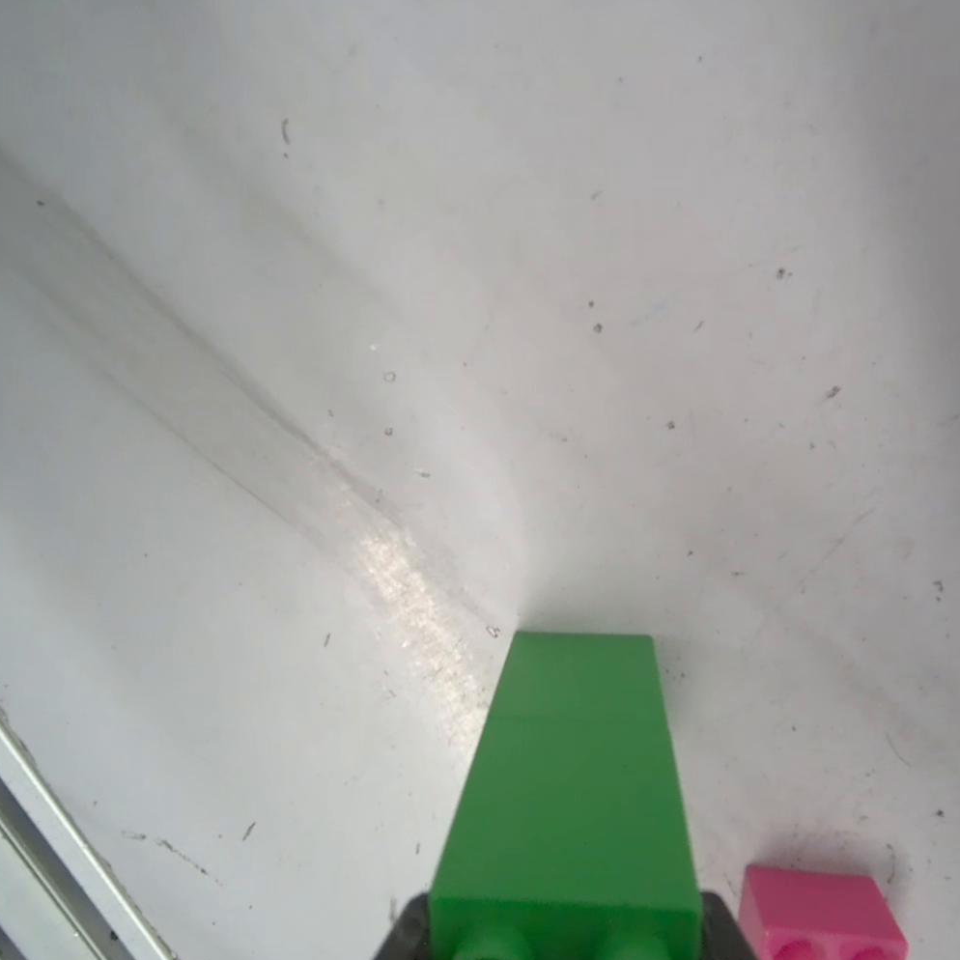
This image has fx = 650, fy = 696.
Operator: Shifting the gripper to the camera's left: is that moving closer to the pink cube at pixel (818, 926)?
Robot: no
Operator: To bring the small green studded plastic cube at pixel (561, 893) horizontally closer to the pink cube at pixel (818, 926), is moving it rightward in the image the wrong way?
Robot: no
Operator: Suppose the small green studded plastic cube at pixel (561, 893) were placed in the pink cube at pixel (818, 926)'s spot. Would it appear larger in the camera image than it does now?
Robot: no
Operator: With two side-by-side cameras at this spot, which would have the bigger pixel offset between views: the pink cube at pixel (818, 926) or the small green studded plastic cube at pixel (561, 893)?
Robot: the small green studded plastic cube
